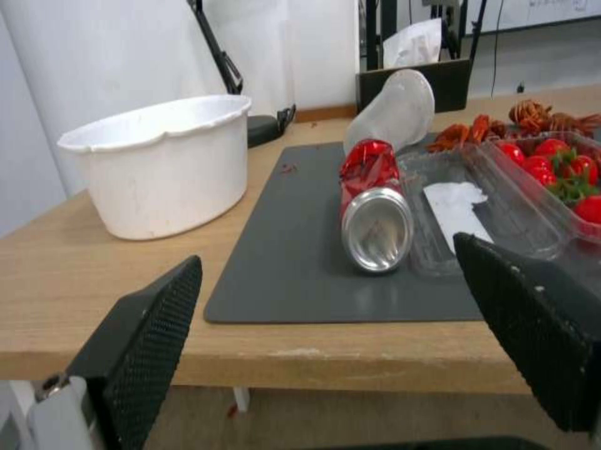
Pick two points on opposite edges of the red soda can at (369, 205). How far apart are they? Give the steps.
True span ≈ 5.1 cm
Edge pixels: (341, 206), (408, 204)
Apparent span = √((408 - 341)² + (206 - 204)²) = 67 px
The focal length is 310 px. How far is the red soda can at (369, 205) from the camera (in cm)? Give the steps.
Depth = focal length · true span / apparent span = 310 · 5.1 / 67 = 23.6 cm
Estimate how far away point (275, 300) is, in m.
0.241
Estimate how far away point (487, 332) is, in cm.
19.1
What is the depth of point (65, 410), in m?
0.060
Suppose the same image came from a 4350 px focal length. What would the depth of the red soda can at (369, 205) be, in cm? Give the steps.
Depth = focal length · true span / apparent span = 4350 · 5.1 / 67 = 331.1 cm
